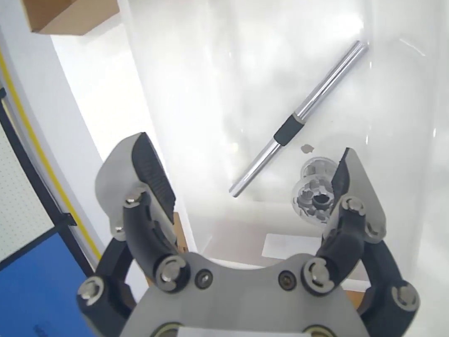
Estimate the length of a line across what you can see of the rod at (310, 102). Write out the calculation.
True size ~ 21.7 cm
Endpoints: (233, 196), (362, 42)
Size in the image = sqrt((362 - 233)**2 + (196 - 42)**2) = 201 px
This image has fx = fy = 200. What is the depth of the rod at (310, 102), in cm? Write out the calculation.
Distance = focal length * true size / size in the image = 200 * 21.7 / 201 = 21.6 cm
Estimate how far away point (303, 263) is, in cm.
6.2
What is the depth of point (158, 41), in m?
0.179
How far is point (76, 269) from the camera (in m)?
1.326
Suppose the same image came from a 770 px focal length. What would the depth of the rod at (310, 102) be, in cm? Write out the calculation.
Distance = focal length * true size / size in the image = 770 * 21.7 / 201 = 83.1 cm
